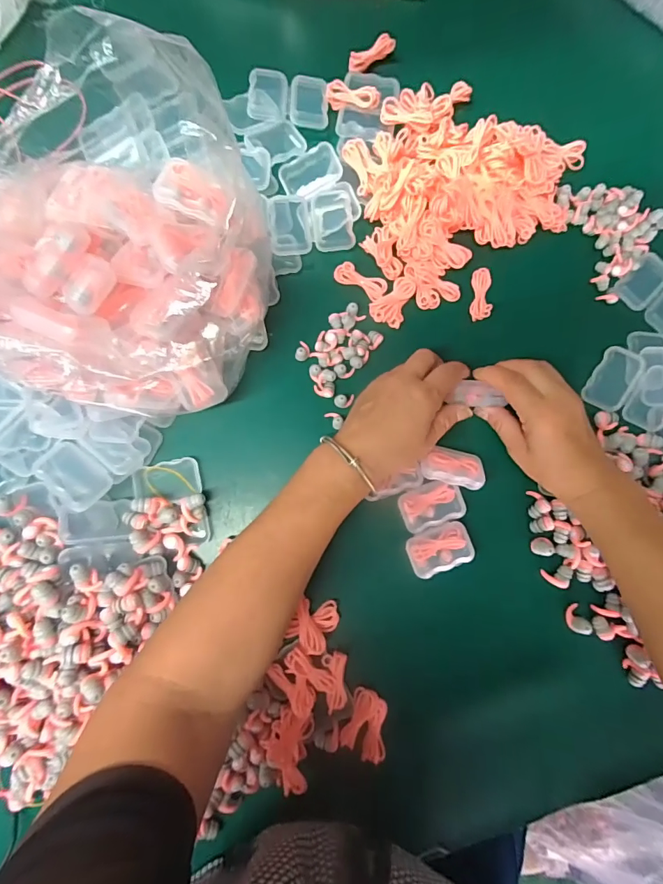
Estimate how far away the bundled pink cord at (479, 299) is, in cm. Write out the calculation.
Endpoints: (481, 267), (481, 320)
Actual size ≈ 5.0 cm
Size in pixels = 320 − 267 = 53 px
Focal length ≈ 420 px
Distance from the camera = focal length × actual size / size in pixels = 420 × 5.0 / 53 = 39.6 cm
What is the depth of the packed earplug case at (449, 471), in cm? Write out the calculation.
Endpoints: (421, 464), (485, 479)
Actual size ≈ 5.8 cm
Size in pixels = √((485 − 421)² + (479 − 464)²) = 66 px
Distance from the camera = focal length × actual size / size in pixels = 420 × 5.8 / 66 = 36.9 cm
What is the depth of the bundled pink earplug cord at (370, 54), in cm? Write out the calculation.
Endpoints: (347, 68), (395, 39)
Actual size ≈ 5.5 cm
Size in pixels = √((395 − 347)² + (68 − 39)²) = 56 px
Distance from the camera = focal length × actual size / size in pixels = 420 × 5.5 / 56 = 41.2 cm
